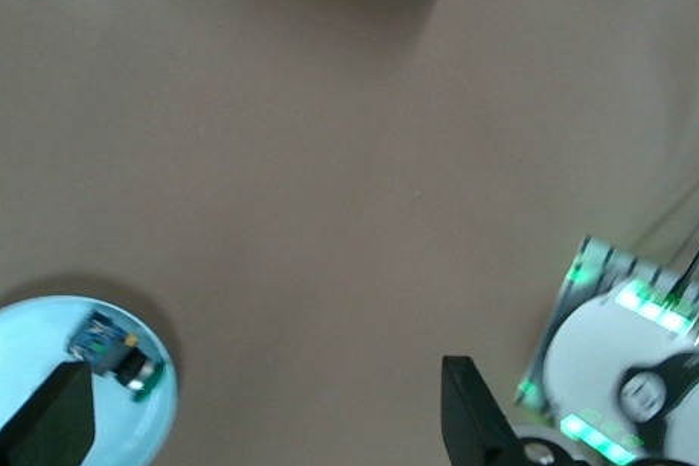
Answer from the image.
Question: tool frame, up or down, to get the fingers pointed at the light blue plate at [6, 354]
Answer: Down.

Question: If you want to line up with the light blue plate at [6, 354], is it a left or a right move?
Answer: Left.

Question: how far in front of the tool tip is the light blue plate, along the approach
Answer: 29.5cm.

